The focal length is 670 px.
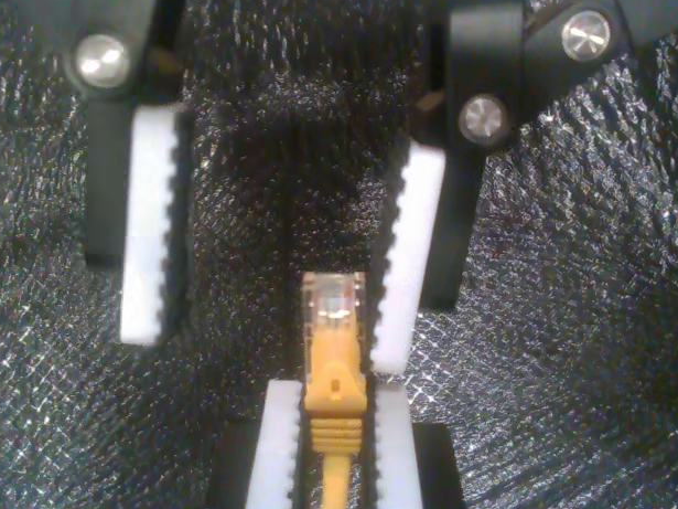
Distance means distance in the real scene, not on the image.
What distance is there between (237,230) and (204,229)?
2.0 centimetres

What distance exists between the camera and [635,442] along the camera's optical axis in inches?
15.92

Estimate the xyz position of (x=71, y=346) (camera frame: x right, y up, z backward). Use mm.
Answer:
(-165, -56, -419)

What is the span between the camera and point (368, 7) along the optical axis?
0.418m

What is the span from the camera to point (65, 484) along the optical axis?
0.416m

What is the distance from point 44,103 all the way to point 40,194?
57 millimetres

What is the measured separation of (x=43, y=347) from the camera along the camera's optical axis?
0.420 meters

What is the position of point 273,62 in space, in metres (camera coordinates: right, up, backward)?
(-0.040, 0.120, -0.419)

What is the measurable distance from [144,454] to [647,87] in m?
0.379

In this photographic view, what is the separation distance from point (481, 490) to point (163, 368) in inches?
8.10

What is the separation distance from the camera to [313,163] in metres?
0.417

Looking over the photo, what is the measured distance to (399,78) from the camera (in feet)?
1.365

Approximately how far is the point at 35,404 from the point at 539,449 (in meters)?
0.309

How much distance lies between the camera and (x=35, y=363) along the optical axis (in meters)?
0.420

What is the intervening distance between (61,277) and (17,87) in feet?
0.398

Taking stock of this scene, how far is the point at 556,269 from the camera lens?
16.19 inches

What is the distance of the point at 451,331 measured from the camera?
41.1cm

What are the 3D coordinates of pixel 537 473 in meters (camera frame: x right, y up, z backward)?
(0.119, -0.130, -0.404)
